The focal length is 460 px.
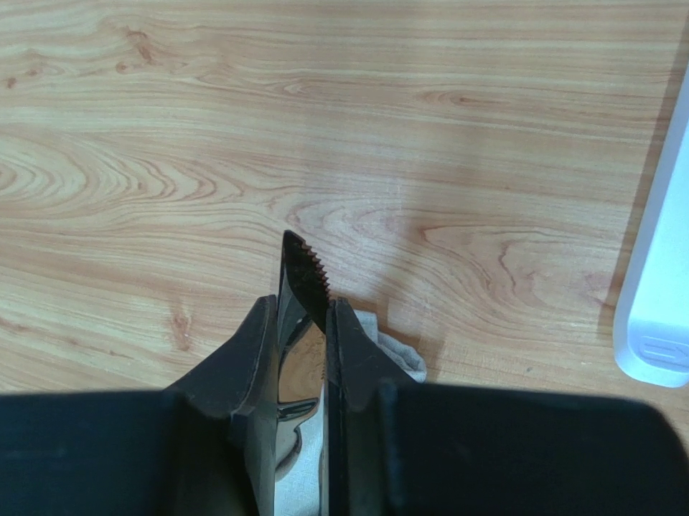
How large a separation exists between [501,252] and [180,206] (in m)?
0.190

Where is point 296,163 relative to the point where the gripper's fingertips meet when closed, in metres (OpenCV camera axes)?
(-0.012, -0.070, 0.111)

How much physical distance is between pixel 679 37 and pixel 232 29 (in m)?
0.210

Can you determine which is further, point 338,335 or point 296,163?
point 296,163

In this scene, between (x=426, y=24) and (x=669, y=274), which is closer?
(x=669, y=274)

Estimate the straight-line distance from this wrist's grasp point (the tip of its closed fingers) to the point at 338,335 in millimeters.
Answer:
43

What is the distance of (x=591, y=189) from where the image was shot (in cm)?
22.5

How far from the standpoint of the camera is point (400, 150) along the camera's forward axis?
0.243m

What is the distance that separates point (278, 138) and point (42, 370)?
0.276 meters

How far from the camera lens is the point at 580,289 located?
23.6 centimetres

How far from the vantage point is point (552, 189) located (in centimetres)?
22.9

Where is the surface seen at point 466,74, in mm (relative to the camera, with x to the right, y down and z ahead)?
(58, -88, 228)

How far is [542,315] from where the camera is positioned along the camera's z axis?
243 millimetres

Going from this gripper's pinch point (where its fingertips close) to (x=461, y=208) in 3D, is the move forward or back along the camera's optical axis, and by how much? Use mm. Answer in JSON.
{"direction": "forward", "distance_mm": 93}

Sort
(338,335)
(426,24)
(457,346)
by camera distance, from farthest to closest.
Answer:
(457,346) > (426,24) > (338,335)

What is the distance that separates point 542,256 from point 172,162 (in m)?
0.216

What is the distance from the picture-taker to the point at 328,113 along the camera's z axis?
0.816ft

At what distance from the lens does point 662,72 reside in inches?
8.23

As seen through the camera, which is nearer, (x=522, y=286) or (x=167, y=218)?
(x=522, y=286)

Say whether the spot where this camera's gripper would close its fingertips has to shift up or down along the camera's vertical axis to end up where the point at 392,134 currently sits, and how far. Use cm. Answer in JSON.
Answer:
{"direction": "up", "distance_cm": 8.1}

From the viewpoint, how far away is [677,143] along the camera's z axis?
7.93 inches

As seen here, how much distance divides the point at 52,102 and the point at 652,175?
349 mm

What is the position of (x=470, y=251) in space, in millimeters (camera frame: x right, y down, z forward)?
(64, -4, 245)

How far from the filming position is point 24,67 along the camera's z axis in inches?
11.55

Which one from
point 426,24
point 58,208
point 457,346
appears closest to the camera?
point 426,24

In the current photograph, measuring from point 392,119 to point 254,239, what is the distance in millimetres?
105

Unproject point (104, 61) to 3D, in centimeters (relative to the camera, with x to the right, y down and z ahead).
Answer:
(-15.2, -12.5, 27.7)
